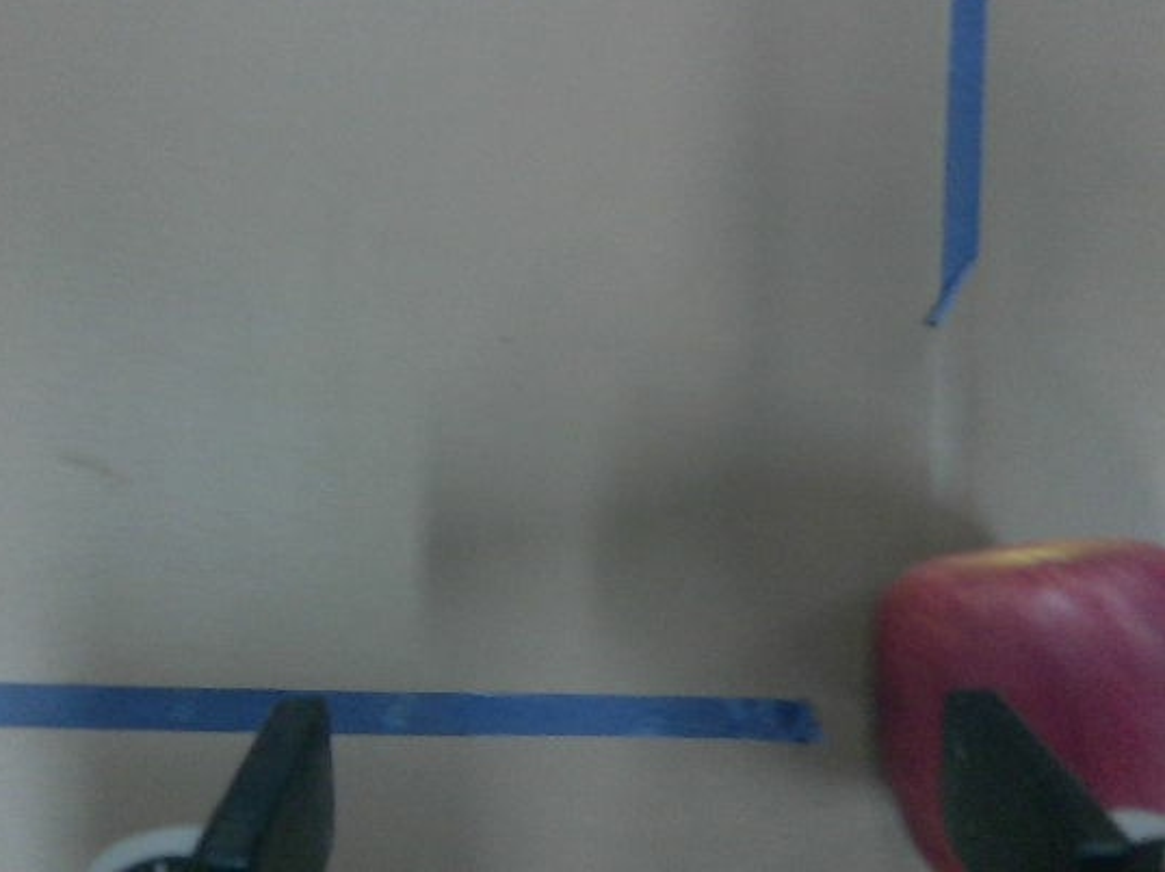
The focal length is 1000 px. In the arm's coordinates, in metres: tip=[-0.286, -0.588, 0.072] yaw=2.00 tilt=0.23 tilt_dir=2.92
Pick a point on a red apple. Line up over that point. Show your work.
Red apple: at (1096, 635)
Where the gripper would land: (560, 619)
Gap right in the picture ≈ 0.100 m
Gap up in the picture ≈ 0.003 m
Picture right, in the arm's axes = (cos(yaw), sin(yaw)) = (cos(2.00), sin(2.00)) = (-0.416, 0.909)
Picture up, in the arm's axes = (-sin(yaw), cos(yaw)) = (-0.909, -0.416)
Move = gap right · picture right + gap up · picture up = 0.100 · (-0.416, 0.909) + 0.003 · (-0.909, -0.416) = (-0.044, 0.090) m
New position = tip + move = (-0.286, -0.588) + (-0.044, 0.090) = (-0.330, -0.498) m
Distance to move = √((-0.044)² + 0.090²) = 0.100 m
Lined up before moving (within 0.02 m)? 0.100 ≥ 0.02, so no
